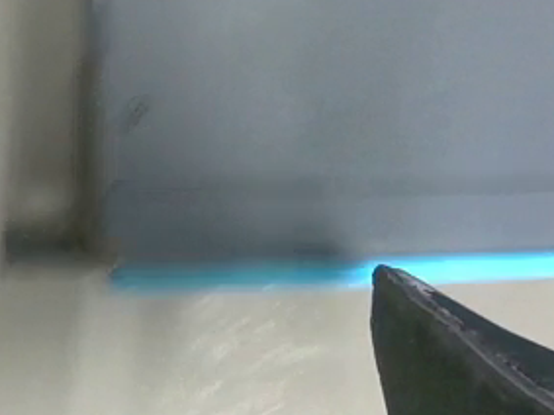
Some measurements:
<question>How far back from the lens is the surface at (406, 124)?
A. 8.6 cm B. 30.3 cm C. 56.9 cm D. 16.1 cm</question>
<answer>D. 16.1 cm</answer>
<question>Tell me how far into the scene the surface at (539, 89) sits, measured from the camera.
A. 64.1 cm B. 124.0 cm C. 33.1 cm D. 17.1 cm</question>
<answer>D. 17.1 cm</answer>
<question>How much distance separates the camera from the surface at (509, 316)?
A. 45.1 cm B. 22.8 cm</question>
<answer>B. 22.8 cm</answer>
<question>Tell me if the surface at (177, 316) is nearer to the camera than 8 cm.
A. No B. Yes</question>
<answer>A. No</answer>
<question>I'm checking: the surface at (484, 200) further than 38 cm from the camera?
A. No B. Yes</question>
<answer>A. No</answer>
